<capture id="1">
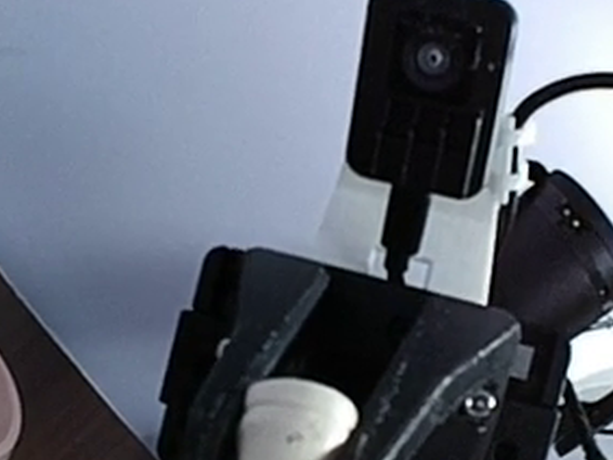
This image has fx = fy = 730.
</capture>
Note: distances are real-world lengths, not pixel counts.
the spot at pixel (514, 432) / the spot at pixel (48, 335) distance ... 60.8 cm
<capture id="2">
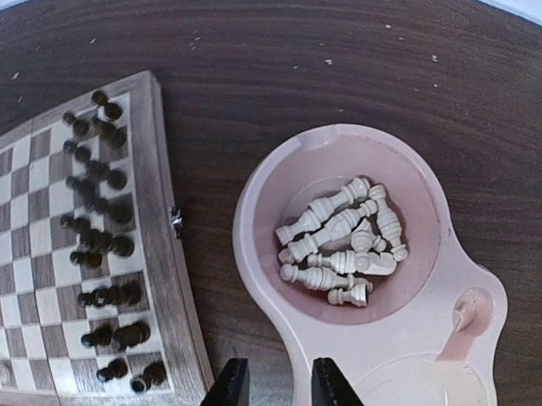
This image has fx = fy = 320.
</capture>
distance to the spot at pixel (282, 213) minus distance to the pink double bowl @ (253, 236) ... 4.1 cm
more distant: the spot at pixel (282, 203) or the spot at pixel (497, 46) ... the spot at pixel (497, 46)
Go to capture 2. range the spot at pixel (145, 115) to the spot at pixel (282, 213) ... 14.1 cm
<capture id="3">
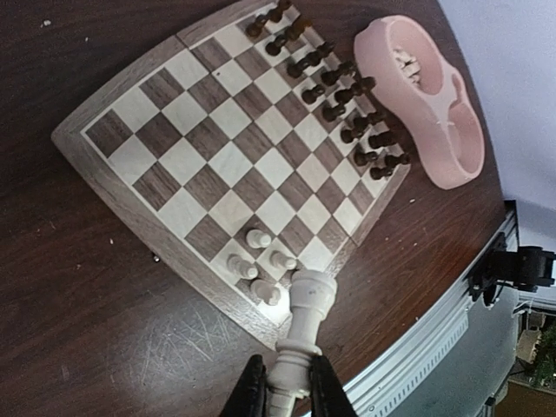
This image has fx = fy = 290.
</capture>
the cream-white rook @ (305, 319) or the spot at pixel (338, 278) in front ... the cream-white rook @ (305, 319)
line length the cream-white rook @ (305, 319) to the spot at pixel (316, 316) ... 0.5 cm
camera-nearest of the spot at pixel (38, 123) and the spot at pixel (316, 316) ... the spot at pixel (316, 316)
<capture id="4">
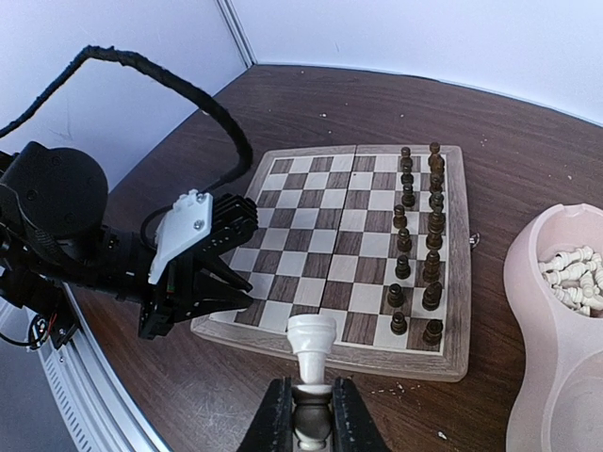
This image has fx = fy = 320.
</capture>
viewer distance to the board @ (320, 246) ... 34.9 cm
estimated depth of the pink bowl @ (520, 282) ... 25.1 cm
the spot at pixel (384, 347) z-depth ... 26.3 cm
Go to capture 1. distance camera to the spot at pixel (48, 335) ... 70.0 cm
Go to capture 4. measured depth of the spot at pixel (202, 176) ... 53.7 cm
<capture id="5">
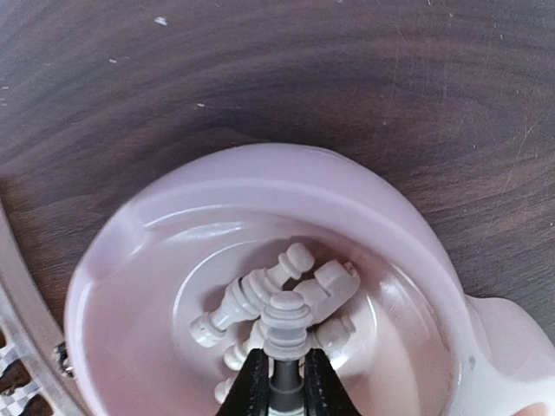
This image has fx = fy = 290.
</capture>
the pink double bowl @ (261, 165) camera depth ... 7.2 cm
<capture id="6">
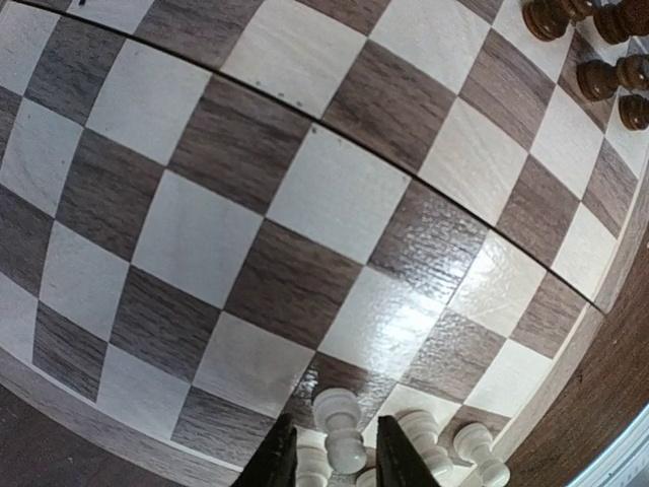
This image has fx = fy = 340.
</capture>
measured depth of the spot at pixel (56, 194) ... 7.9 cm
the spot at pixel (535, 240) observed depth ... 10.2 cm
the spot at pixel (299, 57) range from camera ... 8.1 cm
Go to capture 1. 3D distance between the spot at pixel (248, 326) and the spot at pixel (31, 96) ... 67.2 cm
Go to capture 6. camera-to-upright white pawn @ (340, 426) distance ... 9.2 cm
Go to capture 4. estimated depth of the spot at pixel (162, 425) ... 28.6 cm
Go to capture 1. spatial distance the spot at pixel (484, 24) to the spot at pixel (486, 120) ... 2.3 cm
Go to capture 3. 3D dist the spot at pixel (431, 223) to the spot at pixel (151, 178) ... 39.7 cm
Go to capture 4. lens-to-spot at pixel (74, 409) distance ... 31.5 cm
